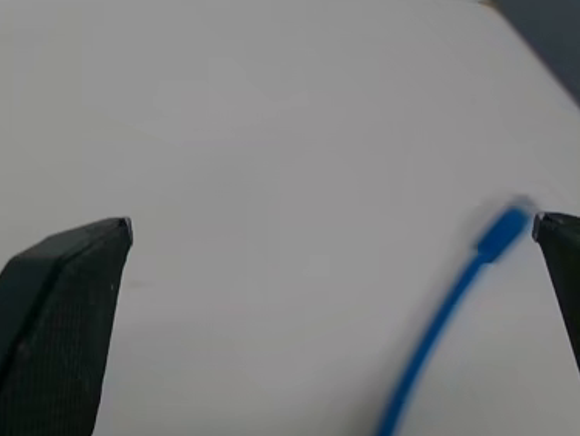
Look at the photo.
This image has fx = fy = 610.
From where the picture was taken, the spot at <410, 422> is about 7.2 in away.
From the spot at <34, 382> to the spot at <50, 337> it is 0.2 in.
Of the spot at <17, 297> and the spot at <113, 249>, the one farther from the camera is the spot at <113, 249>.
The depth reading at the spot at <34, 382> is 2.6 in.
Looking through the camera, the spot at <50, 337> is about 2.7 in away.
